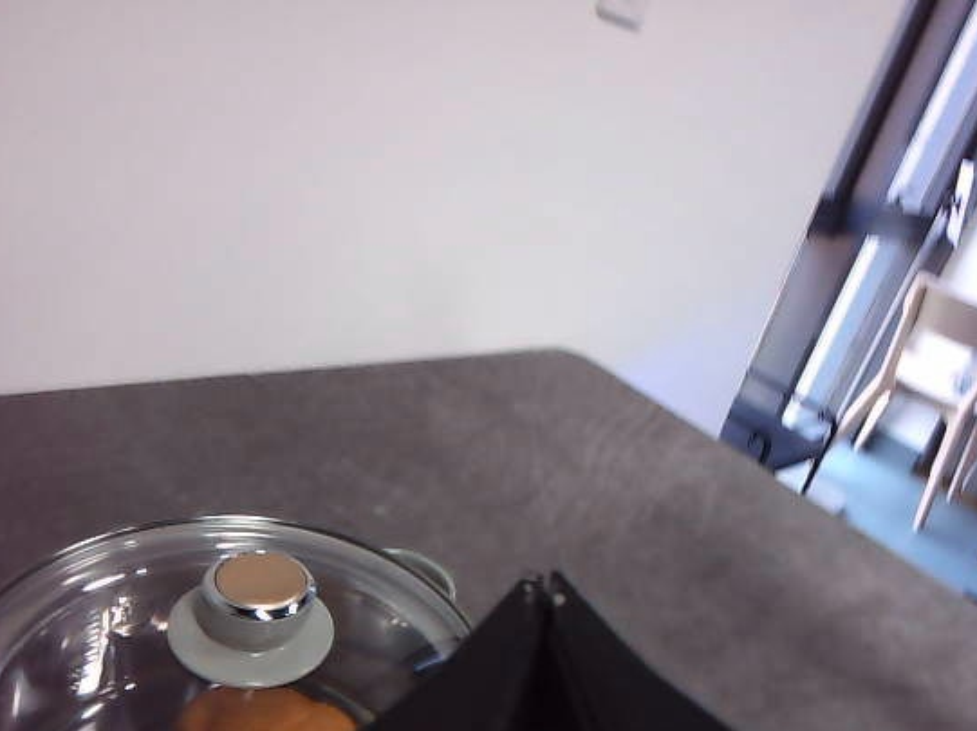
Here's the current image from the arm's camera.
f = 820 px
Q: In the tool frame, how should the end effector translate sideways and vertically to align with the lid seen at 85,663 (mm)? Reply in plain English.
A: In gripper coordinates, pointing the fingers straight at the lid seen at 85,663 calls for a shift of 212 mm to the left and 162 mm down.
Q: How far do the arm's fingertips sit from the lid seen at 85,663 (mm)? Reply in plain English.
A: Measured from the fingertips, the lid seen at 85,663 is 338 mm away.
